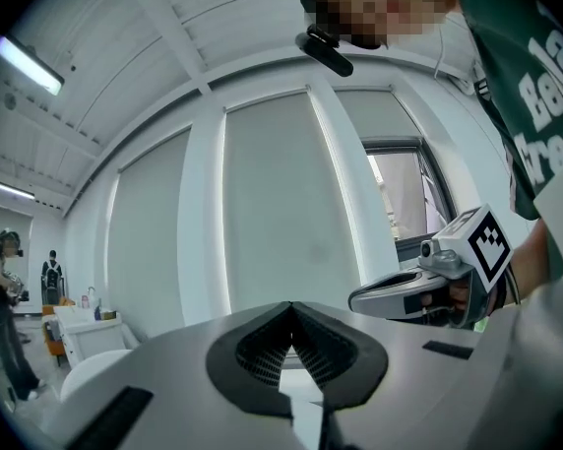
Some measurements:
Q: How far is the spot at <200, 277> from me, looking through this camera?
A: 705mm
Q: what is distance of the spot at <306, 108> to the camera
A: 1038mm
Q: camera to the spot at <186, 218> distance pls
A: 805mm
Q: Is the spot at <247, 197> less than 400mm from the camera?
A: no
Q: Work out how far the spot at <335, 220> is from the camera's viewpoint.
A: 816mm
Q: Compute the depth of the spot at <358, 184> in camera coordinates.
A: 651mm
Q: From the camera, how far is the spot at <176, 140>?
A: 1266mm
